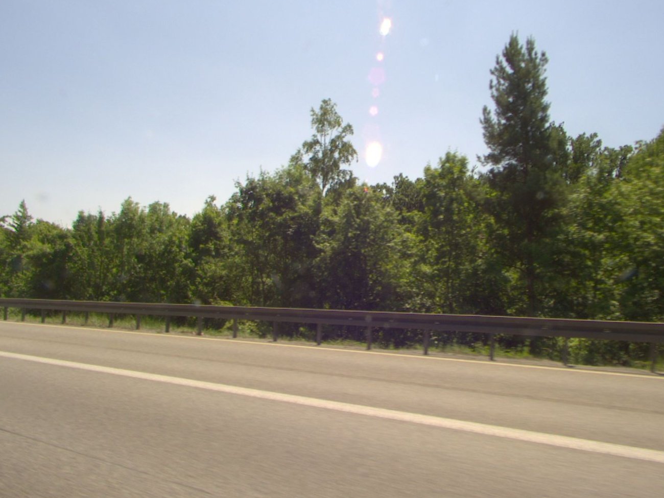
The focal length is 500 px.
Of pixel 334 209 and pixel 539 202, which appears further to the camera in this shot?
pixel 334 209

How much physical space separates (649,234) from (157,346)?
1351cm

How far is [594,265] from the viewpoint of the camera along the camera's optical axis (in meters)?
16.5

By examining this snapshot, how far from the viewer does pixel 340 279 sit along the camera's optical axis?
67.5 ft

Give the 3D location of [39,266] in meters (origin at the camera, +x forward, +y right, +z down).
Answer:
(26.51, -15.07, 0.87)

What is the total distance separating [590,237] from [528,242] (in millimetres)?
4335

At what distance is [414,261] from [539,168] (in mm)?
6239

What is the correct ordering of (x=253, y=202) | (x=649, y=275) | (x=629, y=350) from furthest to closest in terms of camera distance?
(x=253, y=202), (x=629, y=350), (x=649, y=275)

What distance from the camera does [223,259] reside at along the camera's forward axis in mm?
24907

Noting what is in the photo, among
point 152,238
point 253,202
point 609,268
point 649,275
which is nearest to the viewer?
point 649,275

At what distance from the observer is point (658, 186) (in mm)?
13193

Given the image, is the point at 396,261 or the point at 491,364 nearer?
the point at 491,364

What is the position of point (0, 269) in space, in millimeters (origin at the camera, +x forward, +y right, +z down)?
(38276, -24608, 1509)

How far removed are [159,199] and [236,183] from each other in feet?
32.0

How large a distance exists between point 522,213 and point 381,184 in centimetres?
3408

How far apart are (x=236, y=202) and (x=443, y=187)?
9.25 m

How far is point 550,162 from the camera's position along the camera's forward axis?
726 inches

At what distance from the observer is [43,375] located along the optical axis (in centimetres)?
761

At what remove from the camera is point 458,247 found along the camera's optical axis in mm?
18039

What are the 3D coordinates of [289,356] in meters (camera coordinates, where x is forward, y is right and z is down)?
(9.31, -0.78, 1.93)

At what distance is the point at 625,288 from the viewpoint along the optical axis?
15830 mm

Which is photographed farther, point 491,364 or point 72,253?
point 72,253

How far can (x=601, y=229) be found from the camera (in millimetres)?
15367
